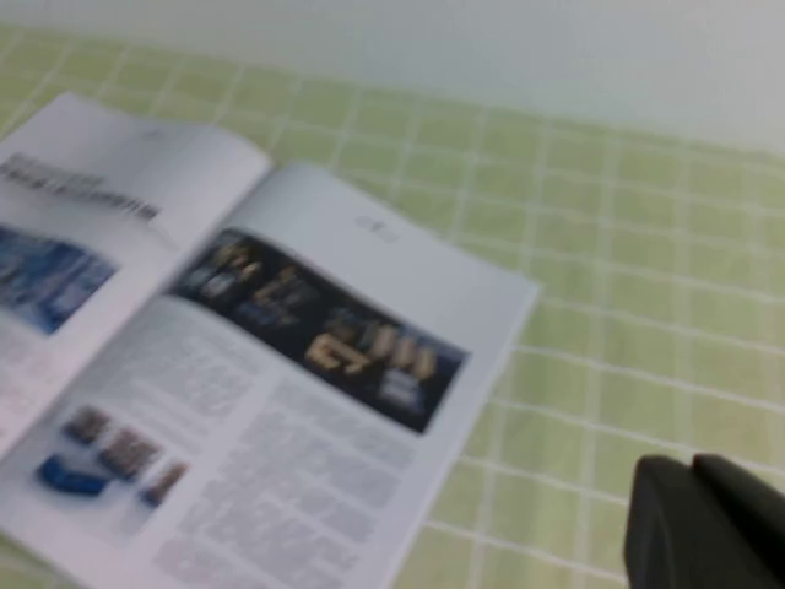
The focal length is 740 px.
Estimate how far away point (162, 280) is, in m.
0.473
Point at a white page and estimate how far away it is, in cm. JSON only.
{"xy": [336, 459], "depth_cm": 39.9}
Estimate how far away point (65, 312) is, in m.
0.451
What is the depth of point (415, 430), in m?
0.411
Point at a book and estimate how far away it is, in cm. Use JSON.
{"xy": [252, 365], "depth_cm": 43.4}
